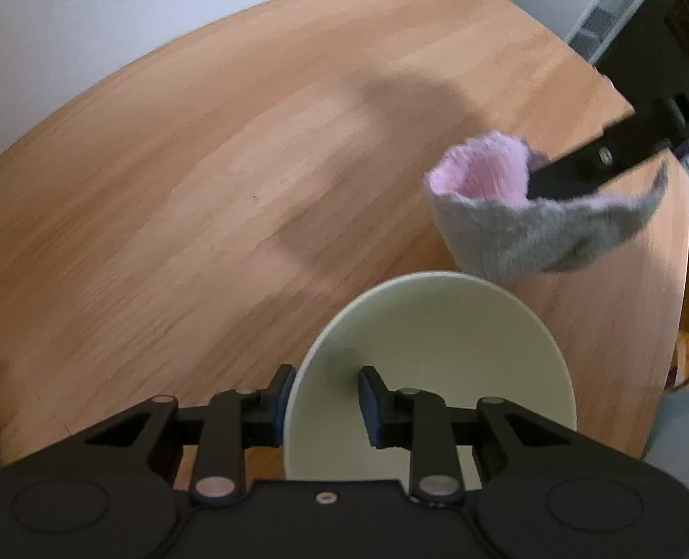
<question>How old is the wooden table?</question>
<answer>The photo can't show the table's age.</answer>
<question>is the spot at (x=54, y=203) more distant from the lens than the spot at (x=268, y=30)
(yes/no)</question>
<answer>No.</answer>
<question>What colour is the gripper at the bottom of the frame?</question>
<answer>Black</answer>
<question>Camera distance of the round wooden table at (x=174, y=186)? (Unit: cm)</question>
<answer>21.5</answer>
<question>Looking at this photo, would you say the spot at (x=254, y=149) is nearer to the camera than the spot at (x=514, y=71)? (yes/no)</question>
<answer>Yes.</answer>
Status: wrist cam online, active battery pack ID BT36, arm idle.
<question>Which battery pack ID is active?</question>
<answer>BT36</answer>
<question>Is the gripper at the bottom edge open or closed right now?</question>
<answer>Open</answer>
